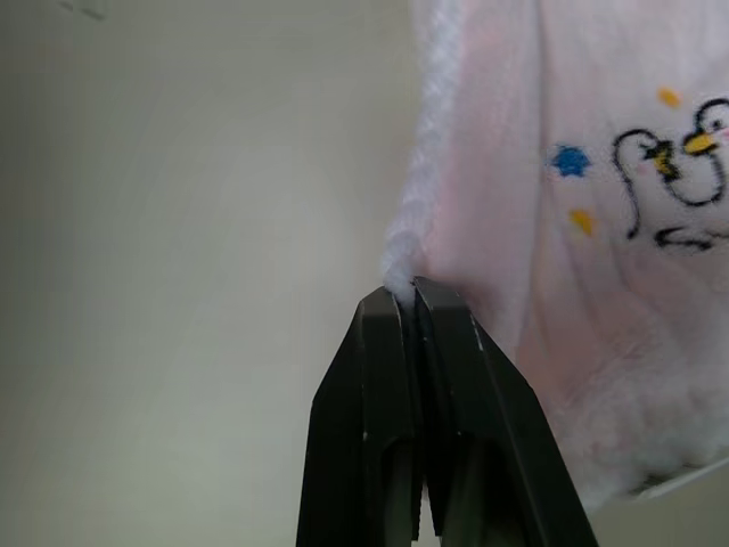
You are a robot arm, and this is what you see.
### How far from point (x=398, y=323) is point (x=706, y=163)? (in cm)
10.6 cm

### How far into the scene is point (x=611, y=123), counting from the camera? (in cm)
12.3 cm

### What's the camera's distance to point (x=422, y=244)? (in cm)
10.4 cm

### Could you estimate how far point (x=695, y=79) is from the camera? (in cm)
12.3 cm

### Seen from the camera, which is farther off, point (x=398, y=323) or point (x=453, y=153)?
point (x=453, y=153)

### Depth estimate for point (x=522, y=178), please. (in cm)
11.5 cm

### For this image, determine the depth of point (x=706, y=163). (in cm)
12.1 cm

